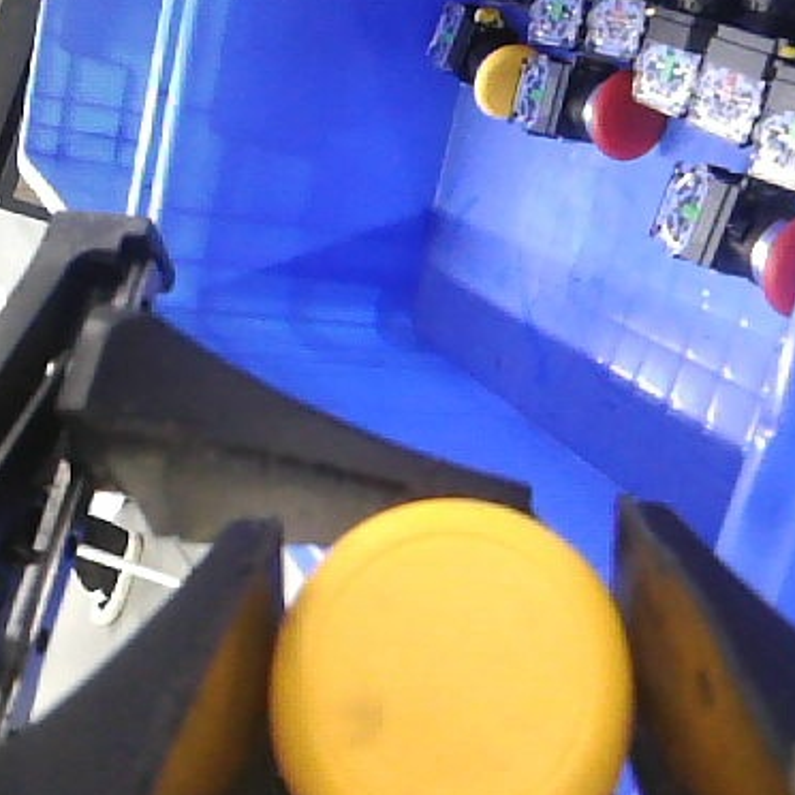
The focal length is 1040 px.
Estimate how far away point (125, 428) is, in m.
0.162
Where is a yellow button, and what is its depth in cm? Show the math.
Location: (451, 678)
Opposite edges: (274, 668), (629, 668)
Size in the image = 629 - 274 = 355 px
Actual size ~ 3.2 cm
Depth = focal length * actual size / size in the image = 1040 * 3.2 / 355 = 9.4 cm
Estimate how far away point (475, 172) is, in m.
0.544
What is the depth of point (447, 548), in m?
0.097
